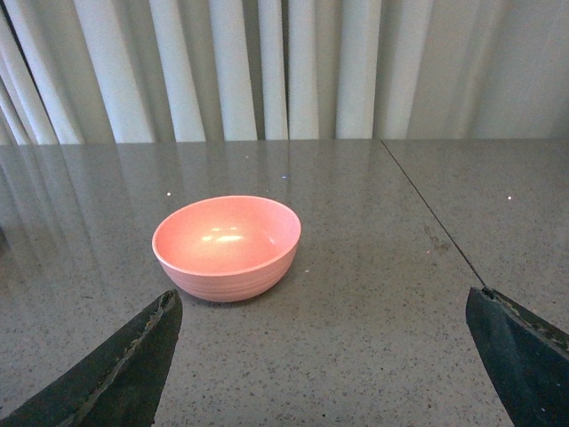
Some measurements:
- What forward advance puts the fingertips level with the pink bowl at (226, 248) in inches? Digits only.
= 9.3
- Relative to the hand, does the pink bowl at (226, 248) fall on the left or right?
= left
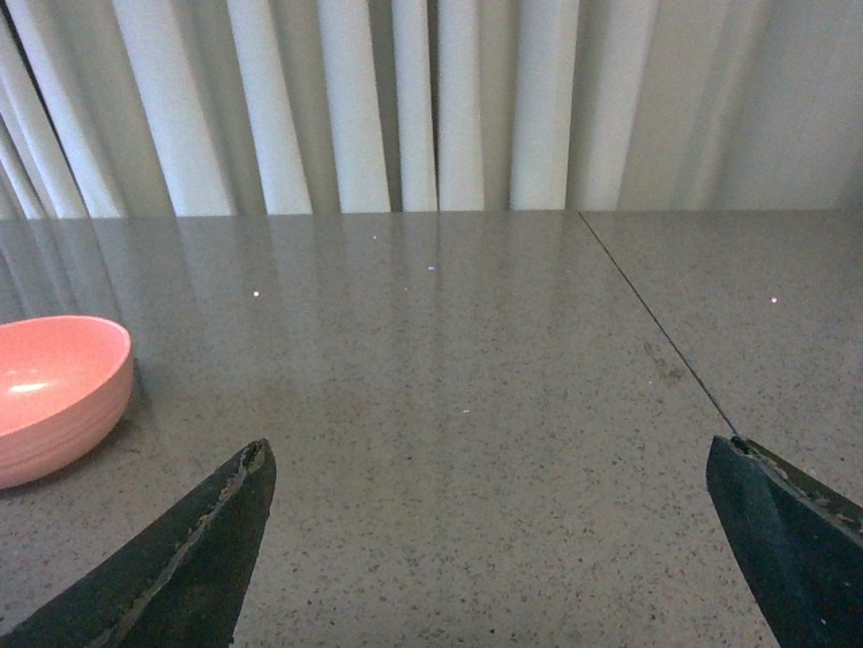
- What forward advance puts the fingertips level with the pink bowl at (68, 363) in inches? Digits only.
= 9.2
- Relative to the hand, does the pink bowl at (68, 363) fall on the left or right?
= left
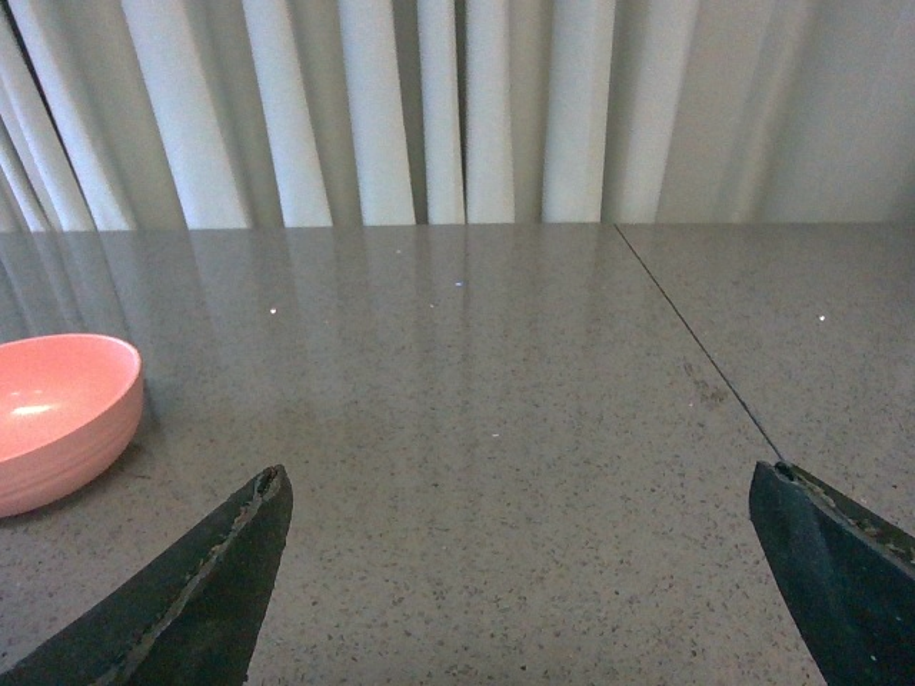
- What forward advance puts the fingertips level with the pink bowl at (72, 386) in inches? Digits only.
= 9.2
- Relative to the hand, does the pink bowl at (72, 386) fall on the left or right?
= left
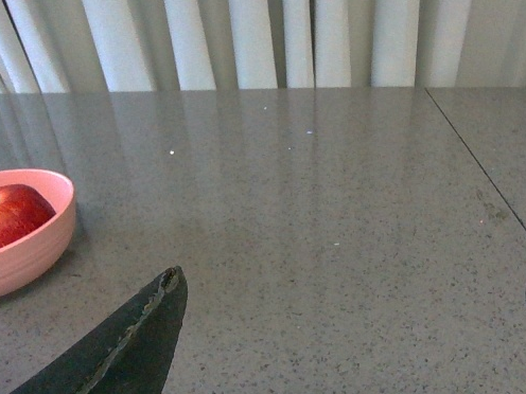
- What forward advance puts the fingertips level with the pink bowl at (4, 270) in inches? Digits only.
= 5.2
- Relative to the hand, does the pink bowl at (4, 270) fall on the left or right?
= left
